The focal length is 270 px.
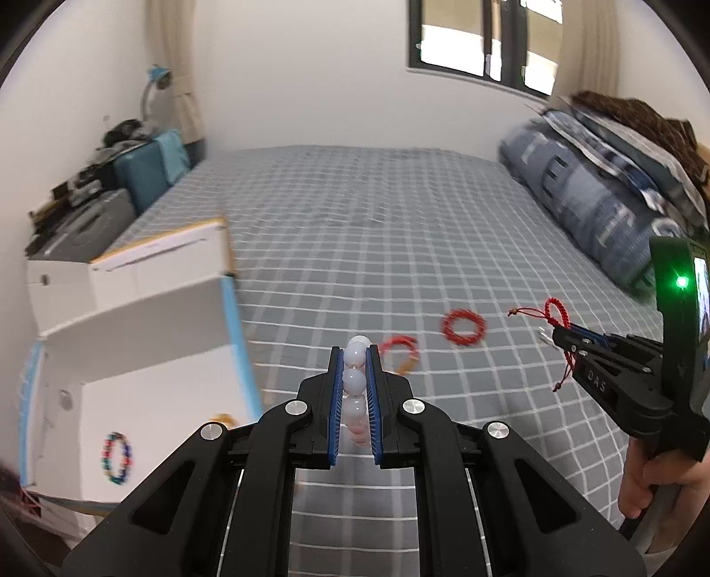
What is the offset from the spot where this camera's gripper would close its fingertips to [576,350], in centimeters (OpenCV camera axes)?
(17.7, 1.2, 2.8)

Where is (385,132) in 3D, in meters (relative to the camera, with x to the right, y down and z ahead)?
(0.141, -0.699, 1.054)

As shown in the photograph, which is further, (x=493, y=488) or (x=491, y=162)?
(x=491, y=162)

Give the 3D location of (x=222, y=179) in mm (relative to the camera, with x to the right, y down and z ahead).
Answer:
(-511, -436, 916)

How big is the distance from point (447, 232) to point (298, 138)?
0.847 meters

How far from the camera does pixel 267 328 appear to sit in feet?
1.302

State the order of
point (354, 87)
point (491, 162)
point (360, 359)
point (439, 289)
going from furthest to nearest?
point (491, 162)
point (354, 87)
point (439, 289)
point (360, 359)

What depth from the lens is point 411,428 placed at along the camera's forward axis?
7.2 cm

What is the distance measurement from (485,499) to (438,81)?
51.21 inches

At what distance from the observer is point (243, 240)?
0.613 meters

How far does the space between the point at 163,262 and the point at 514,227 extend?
921mm

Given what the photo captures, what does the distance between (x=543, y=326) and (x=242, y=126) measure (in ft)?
4.485

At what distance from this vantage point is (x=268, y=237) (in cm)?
62.4

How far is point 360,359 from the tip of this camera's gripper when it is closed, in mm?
11

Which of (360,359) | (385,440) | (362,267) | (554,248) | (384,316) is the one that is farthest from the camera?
(554,248)

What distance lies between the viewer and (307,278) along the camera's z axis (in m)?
0.501

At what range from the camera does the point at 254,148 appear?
1.104m

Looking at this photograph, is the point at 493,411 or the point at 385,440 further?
the point at 493,411

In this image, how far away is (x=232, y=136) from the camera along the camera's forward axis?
1.074 meters

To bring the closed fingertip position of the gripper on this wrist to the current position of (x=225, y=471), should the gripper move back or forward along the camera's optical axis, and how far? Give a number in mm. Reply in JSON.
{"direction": "back", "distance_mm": 76}

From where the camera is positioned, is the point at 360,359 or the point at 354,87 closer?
the point at 360,359

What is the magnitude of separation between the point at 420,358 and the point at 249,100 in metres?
1.266

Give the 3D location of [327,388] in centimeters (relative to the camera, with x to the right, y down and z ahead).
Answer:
(-0.9, 3.4, 9.1)

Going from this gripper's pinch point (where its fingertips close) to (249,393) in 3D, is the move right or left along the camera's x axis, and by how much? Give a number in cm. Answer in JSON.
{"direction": "left", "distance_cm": 8.3}

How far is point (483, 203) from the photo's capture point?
0.819 metres

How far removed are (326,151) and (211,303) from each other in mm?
965

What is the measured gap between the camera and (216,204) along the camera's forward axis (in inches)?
31.01
